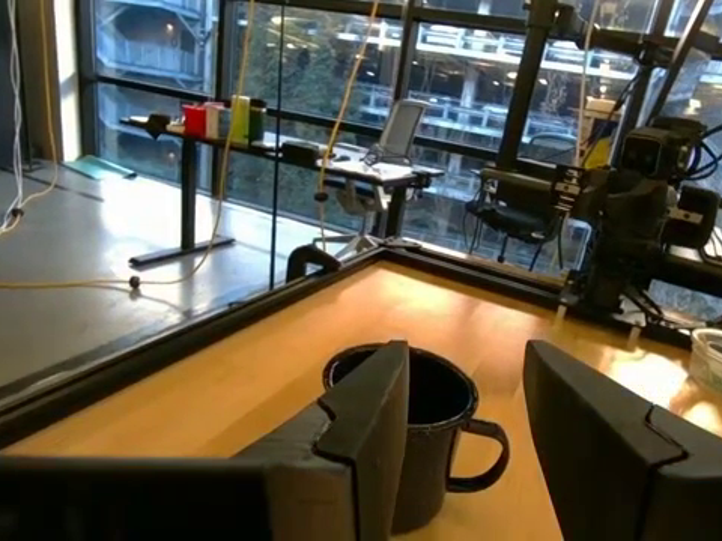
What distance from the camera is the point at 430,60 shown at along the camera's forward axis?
3.23 meters

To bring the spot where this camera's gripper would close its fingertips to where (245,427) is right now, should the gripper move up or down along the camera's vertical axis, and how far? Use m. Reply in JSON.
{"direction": "down", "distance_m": 0.104}

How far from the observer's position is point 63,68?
407.5cm

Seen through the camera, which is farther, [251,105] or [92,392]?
[251,105]

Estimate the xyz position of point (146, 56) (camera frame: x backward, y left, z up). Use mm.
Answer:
(-4016, 1680, 1694)

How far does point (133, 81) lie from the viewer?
411.5 centimetres

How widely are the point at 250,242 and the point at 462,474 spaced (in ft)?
10.47

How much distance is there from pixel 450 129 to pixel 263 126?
1.41 metres

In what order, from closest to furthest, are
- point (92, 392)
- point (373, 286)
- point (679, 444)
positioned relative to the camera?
1. point (679, 444)
2. point (92, 392)
3. point (373, 286)

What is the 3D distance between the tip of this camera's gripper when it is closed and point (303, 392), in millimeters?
358

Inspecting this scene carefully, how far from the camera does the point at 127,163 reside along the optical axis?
4351mm

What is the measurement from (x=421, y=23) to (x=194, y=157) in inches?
67.00

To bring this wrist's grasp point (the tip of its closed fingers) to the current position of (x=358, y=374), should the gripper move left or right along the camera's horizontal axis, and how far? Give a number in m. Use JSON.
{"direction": "left", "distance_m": 0.021}

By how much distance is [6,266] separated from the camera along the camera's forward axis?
8.221ft

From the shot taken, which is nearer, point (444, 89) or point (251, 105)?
point (251, 105)

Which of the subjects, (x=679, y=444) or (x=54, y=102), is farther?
(x=54, y=102)

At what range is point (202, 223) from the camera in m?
3.43

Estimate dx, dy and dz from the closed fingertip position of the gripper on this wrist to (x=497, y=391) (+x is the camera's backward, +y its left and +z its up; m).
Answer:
(-0.385, -0.121, -0.106)

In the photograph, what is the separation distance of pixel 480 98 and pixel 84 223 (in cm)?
265.9

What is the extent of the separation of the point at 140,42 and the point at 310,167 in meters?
2.65

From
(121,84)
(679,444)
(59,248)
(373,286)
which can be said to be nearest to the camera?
(679,444)

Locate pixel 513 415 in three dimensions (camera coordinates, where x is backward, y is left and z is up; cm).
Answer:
(-45.4, -14.7, -14.0)

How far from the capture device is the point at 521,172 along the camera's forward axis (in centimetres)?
115.0

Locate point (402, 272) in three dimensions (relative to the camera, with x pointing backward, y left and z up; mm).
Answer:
(-806, -70, -4)

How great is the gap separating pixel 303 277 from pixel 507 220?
101.59 inches

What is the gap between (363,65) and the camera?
11.173 feet

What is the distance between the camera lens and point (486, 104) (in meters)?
3.15
